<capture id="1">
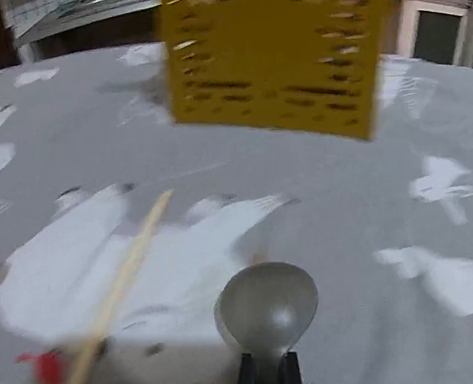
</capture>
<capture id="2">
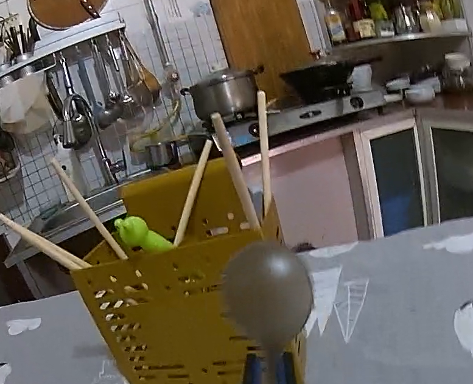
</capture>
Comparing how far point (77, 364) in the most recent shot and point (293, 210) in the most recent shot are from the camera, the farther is point (293, 210) in the most recent shot.
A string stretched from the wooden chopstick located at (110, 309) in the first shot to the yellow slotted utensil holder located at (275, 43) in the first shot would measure 18.6cm.
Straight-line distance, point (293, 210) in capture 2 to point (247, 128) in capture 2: 32.6cm.
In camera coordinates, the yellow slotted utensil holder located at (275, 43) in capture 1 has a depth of 23.2cm.
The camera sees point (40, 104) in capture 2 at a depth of 128.4cm.
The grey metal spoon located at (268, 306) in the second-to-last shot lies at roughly 12.4cm from the camera.
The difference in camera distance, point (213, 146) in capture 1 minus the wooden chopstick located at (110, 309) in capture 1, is 9.9cm.
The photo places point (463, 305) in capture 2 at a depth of 26.8cm.
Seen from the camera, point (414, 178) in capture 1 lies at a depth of 21.3cm.
